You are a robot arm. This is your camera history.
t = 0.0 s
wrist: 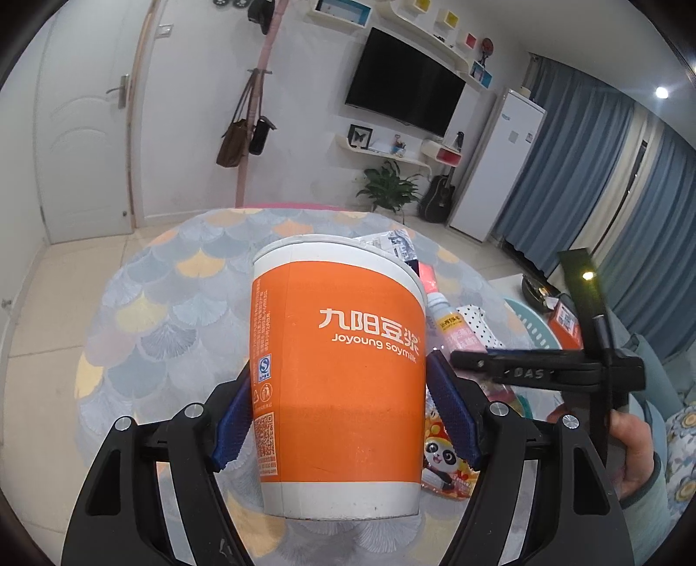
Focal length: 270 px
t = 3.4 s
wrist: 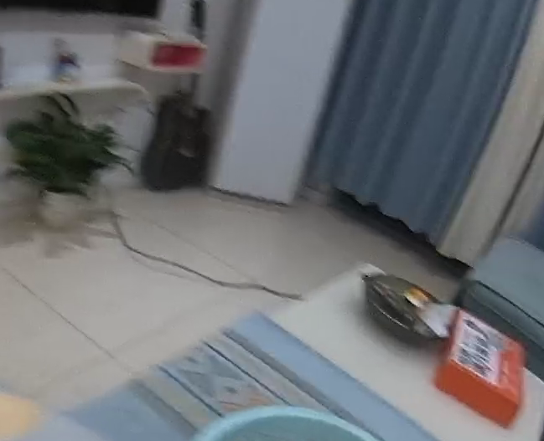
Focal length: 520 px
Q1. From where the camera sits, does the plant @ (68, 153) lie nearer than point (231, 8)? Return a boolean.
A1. true

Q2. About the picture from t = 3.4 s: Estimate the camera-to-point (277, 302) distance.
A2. ~1.966 m

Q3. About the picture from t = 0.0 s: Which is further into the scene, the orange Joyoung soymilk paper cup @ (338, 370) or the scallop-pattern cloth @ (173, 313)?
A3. the scallop-pattern cloth

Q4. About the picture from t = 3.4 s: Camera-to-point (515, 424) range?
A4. ~1.066 m

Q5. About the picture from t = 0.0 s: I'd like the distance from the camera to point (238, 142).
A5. ~1.133 m

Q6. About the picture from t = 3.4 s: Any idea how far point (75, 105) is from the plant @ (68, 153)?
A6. ~0.313 m

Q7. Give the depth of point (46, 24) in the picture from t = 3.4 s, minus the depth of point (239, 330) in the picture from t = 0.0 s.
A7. 1.545 m

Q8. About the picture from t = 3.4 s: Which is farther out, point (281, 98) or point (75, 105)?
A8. point (281, 98)

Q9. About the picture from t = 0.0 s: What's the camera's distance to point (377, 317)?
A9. ~0.096 m

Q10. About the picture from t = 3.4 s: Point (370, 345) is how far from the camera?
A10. ~1.162 m

